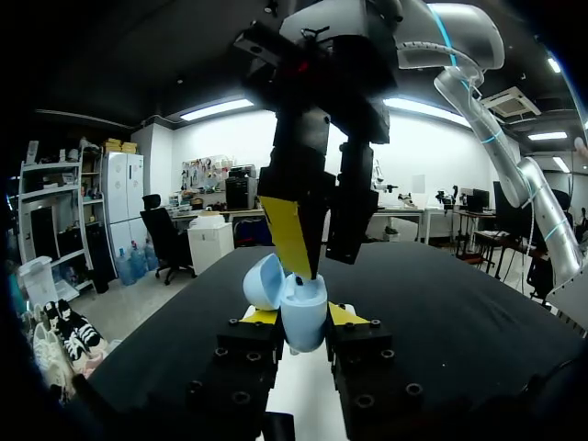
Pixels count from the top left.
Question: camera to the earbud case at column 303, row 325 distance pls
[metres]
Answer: Approx. 0.09 meters

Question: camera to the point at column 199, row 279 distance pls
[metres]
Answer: Approx. 0.39 meters

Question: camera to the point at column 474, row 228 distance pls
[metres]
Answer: Approx. 2.44 meters

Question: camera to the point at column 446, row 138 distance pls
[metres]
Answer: Approx. 2.69 meters

